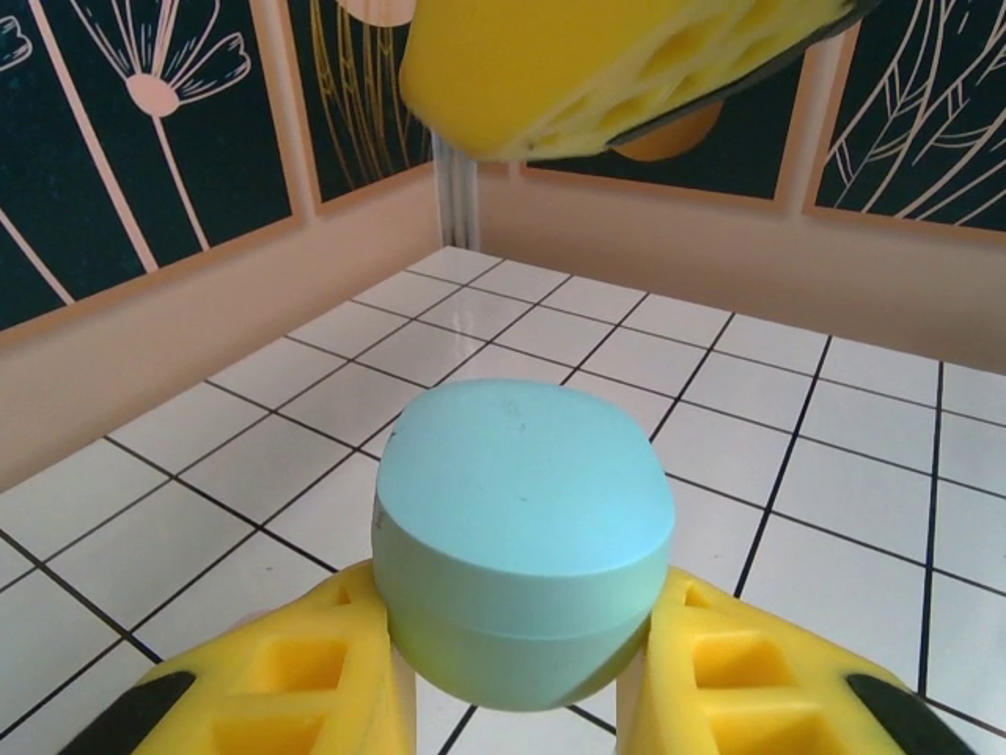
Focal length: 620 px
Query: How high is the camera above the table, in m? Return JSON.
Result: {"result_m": 0.325}
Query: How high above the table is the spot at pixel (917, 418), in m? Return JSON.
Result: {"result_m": 0.000}
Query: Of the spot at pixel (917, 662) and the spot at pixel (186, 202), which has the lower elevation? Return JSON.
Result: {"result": "spot at pixel (917, 662)"}
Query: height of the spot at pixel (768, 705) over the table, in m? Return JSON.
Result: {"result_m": 0.267}
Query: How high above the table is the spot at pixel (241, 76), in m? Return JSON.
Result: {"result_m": 0.248}
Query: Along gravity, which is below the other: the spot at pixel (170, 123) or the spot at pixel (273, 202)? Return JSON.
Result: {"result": "spot at pixel (273, 202)"}
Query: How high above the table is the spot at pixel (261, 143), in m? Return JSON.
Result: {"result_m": 0.188}
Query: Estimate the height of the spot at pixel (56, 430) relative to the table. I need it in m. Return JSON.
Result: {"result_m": 0.018}
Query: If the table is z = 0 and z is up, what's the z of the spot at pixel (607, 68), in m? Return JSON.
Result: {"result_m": 0.316}
